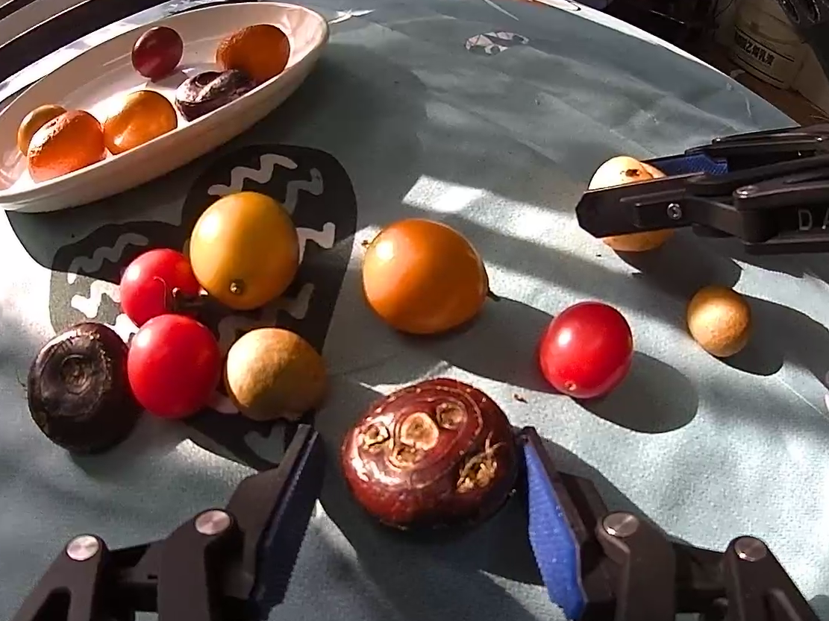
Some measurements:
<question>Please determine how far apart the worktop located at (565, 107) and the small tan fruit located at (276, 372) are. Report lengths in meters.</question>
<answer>My estimate is 0.226 m.</answer>
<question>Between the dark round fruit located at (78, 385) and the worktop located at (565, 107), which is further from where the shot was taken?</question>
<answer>The farther one is the worktop.</answer>
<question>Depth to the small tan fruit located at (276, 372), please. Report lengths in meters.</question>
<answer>0.118 m or so.</answer>
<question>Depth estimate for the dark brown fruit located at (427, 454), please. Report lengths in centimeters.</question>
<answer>About 10.4 cm.</answer>
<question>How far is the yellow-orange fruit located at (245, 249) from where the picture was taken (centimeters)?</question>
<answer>Its depth is about 13.2 cm.</answer>
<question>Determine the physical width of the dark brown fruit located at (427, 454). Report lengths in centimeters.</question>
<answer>Best guess: 4.2 cm.</answer>
